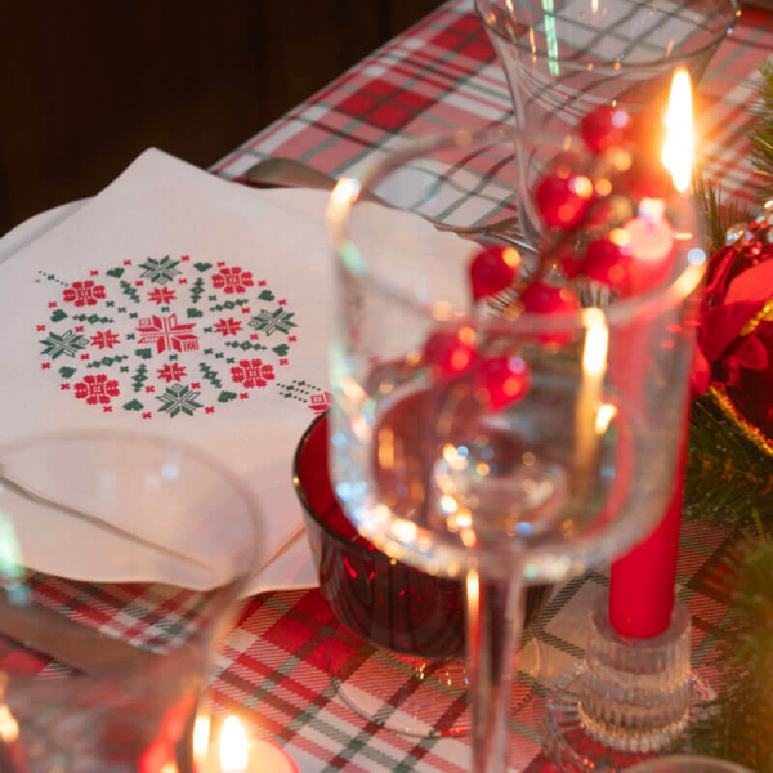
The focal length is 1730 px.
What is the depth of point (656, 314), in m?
0.38
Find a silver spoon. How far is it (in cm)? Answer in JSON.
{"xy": [326, 182], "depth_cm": 82.2}
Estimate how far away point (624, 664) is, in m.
0.54
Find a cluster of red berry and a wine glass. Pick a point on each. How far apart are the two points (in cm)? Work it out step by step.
Cluster of red berry: at (572, 249), depth ≈ 44.1 cm
Wine glass: at (494, 402), depth ≈ 39.7 cm
Gap across the image ≈ 4.5 cm
Depth gap = 44.1 - 39.7 = 4.4 cm
Distance = sqrt(gap across the image^2 + depth gap^2) = sqrt(4.5^2 + 4.4^2) = 6.3 cm
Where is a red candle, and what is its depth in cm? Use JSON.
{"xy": [648, 572], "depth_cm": 51.0}
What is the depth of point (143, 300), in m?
0.74
